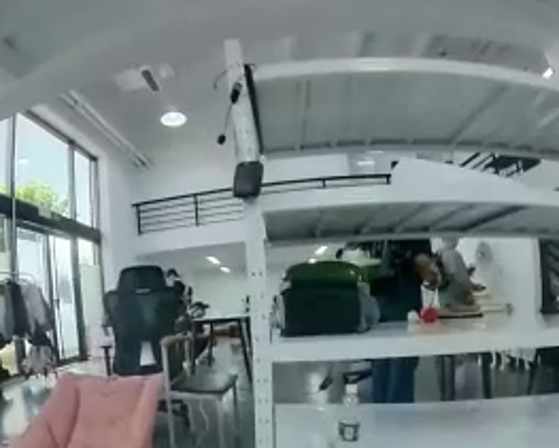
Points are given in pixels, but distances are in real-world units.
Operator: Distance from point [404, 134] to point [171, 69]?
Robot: 5.439m
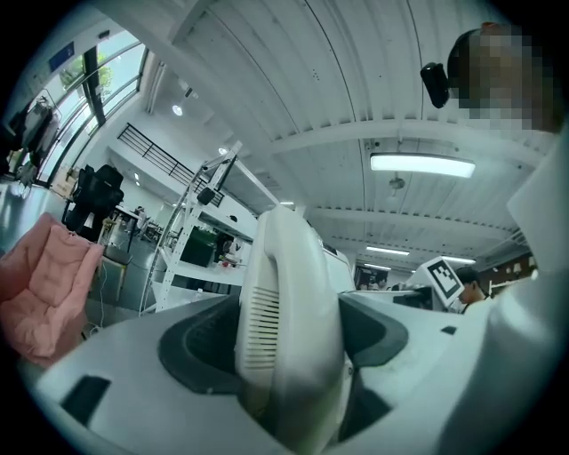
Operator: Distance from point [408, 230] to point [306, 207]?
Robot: 2.622m
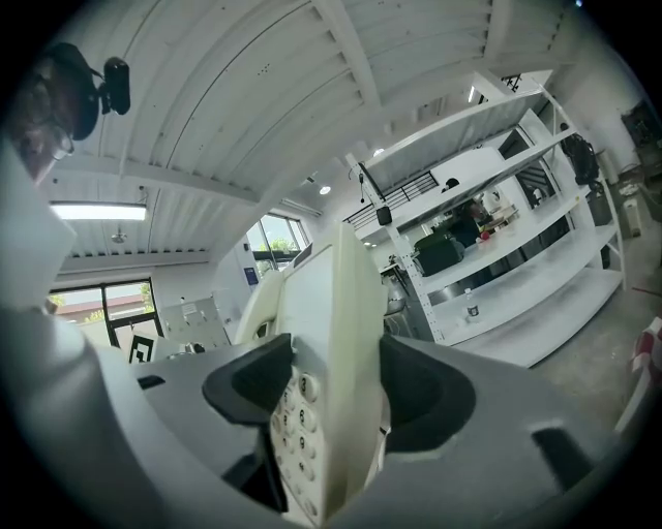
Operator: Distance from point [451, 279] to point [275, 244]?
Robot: 5.522m
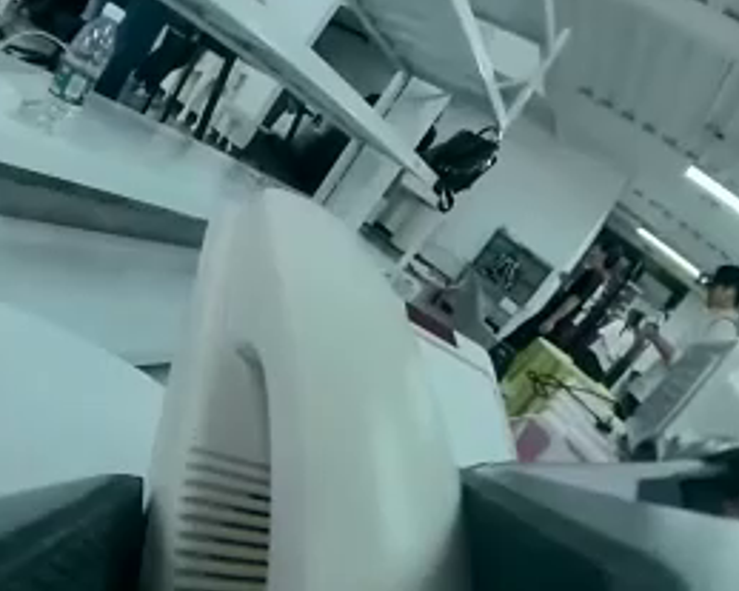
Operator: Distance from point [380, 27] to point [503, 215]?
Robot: 3.892m
